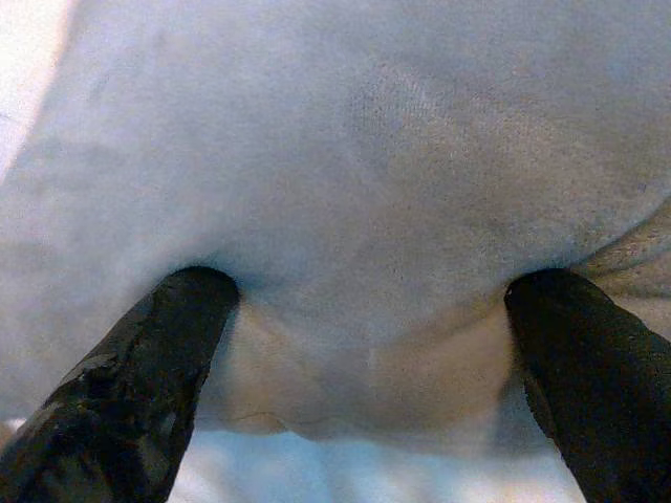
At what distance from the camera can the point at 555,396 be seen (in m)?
0.078

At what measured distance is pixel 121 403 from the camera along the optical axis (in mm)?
59

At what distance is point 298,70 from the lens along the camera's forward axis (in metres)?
0.086

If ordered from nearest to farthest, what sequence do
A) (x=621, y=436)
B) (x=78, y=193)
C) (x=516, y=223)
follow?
(x=621, y=436)
(x=516, y=223)
(x=78, y=193)

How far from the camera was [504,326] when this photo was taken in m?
0.096

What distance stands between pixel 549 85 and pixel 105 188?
104 millimetres

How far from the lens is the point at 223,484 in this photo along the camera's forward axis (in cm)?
17.3

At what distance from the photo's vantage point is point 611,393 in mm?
65

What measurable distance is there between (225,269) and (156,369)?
0.039 metres

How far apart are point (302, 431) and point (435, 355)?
0.158ft

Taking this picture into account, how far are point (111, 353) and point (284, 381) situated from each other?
0.056 meters

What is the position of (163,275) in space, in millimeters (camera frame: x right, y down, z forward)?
(-41, 6, 103)

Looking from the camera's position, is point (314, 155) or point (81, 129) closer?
point (314, 155)

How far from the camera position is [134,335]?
6.9 cm

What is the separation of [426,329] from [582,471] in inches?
1.51

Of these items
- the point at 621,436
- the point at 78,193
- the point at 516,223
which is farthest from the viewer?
the point at 78,193

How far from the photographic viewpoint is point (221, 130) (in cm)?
9.2

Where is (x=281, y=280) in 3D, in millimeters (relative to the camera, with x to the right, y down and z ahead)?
(-12, 7, 101)

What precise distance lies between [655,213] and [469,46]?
0.048 meters

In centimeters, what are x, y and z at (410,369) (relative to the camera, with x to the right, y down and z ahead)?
(1.8, 2.8, 10.2)

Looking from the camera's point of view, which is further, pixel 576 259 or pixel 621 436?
pixel 576 259

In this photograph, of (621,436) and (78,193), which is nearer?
(621,436)

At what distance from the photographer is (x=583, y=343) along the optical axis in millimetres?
74
